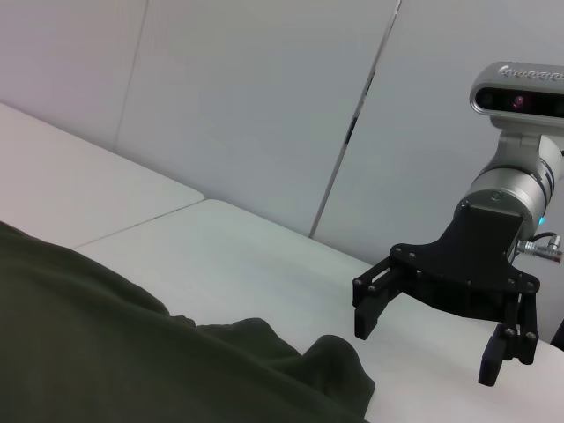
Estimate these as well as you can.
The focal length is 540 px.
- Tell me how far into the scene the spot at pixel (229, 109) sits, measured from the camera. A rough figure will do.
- 828mm.
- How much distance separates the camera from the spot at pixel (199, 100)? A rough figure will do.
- 840mm.
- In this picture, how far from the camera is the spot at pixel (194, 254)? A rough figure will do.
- 634mm.
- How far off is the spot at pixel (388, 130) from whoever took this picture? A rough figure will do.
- 766mm.
